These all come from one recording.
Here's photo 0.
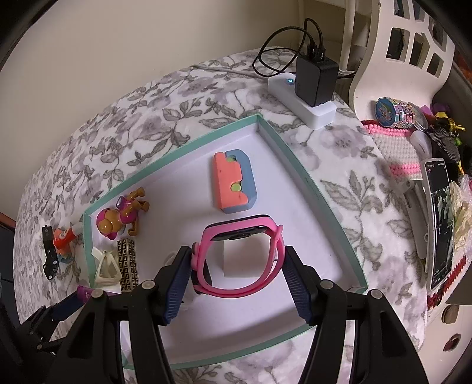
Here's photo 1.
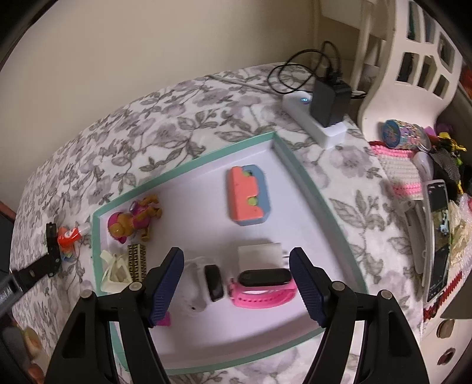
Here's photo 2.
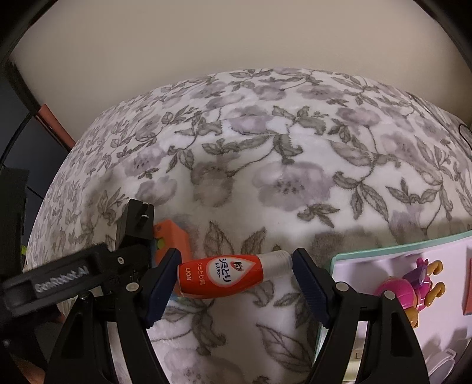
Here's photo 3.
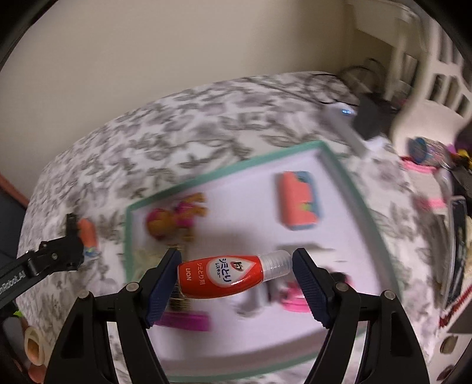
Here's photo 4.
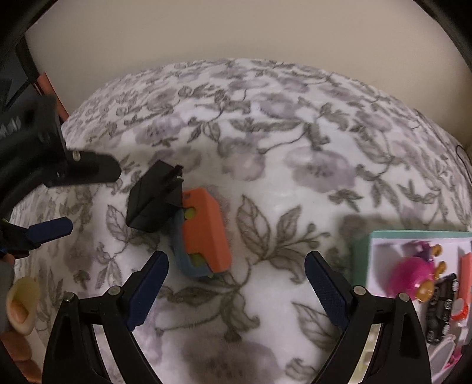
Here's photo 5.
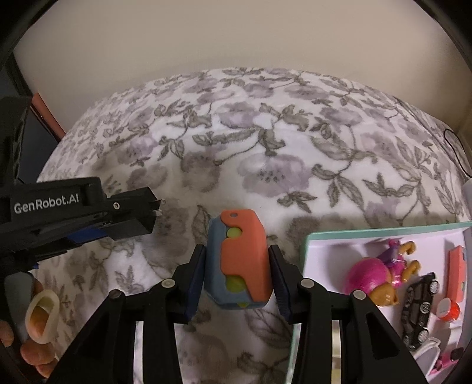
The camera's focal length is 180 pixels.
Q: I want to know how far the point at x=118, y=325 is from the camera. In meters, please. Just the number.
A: 0.046
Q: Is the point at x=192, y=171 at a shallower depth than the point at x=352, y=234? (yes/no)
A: no
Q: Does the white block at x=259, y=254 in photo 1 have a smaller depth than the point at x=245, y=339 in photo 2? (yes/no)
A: no
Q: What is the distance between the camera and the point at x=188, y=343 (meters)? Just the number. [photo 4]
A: 0.107
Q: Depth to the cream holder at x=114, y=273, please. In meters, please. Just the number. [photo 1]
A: 0.169
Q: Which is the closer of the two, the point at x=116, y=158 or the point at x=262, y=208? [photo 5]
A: point at x=262, y=208
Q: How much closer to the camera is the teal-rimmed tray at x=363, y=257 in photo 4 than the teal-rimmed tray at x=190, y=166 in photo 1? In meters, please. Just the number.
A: 0.123
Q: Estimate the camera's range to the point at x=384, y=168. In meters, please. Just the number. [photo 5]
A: 0.156
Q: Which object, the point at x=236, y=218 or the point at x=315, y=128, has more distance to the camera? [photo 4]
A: point at x=315, y=128
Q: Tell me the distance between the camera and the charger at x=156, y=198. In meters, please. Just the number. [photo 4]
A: 0.116
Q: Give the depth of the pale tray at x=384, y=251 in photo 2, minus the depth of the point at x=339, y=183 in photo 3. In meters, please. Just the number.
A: -0.118
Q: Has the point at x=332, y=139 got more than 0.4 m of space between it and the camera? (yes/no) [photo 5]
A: no
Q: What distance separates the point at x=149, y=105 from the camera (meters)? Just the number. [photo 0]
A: 0.311
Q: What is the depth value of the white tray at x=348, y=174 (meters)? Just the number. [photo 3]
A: 0.186
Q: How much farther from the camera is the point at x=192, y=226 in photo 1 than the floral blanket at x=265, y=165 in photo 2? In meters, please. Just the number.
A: 0.032
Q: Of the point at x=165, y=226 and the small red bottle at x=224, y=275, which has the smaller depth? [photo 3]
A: small red bottle at x=224, y=275
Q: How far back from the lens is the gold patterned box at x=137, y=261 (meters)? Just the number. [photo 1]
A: 0.187
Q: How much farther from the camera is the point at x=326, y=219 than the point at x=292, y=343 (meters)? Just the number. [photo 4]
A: 0.040
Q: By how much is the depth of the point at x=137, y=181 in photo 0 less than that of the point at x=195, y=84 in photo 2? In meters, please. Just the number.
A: 0.123
